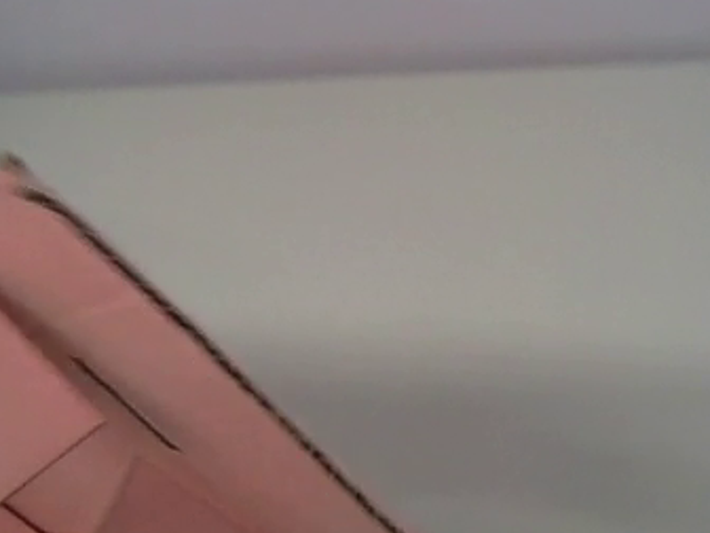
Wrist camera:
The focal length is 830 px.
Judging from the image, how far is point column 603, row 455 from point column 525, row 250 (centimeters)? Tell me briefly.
The distance is about 13 centimeters.

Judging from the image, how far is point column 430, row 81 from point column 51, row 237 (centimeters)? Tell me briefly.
The distance is about 50 centimeters.

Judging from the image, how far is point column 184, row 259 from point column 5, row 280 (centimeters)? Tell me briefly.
The distance is about 36 centimeters.

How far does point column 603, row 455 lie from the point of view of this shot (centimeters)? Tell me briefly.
The depth is 33 centimeters.

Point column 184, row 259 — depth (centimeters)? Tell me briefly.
Point column 184, row 259 sits about 50 centimeters away.

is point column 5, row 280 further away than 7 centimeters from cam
yes

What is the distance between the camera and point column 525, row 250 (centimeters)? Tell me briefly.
43 centimeters, roughly.

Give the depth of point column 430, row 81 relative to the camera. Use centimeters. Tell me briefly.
Somewhere near 59 centimeters.

